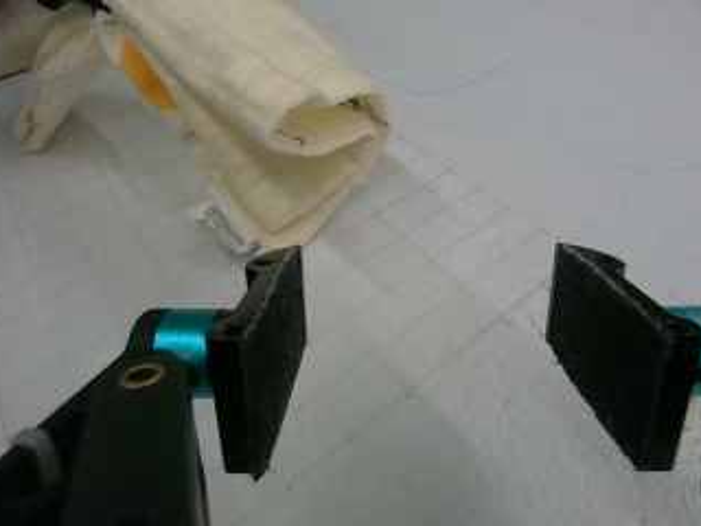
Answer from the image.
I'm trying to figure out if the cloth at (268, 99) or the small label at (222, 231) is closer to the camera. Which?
The cloth is nearer.
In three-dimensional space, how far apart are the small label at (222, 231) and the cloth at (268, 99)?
My estimate is 7.2 cm.
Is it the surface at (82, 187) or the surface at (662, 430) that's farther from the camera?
The surface at (82, 187), I'd say.
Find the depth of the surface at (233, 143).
Approximately 19.8 cm.
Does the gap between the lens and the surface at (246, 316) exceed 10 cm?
No.
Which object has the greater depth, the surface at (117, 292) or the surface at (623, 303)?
The more distant is the surface at (117, 292).
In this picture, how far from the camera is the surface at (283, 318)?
It's 9.4 cm away.
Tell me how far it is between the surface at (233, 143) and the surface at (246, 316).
They're about 13.7 cm apart.
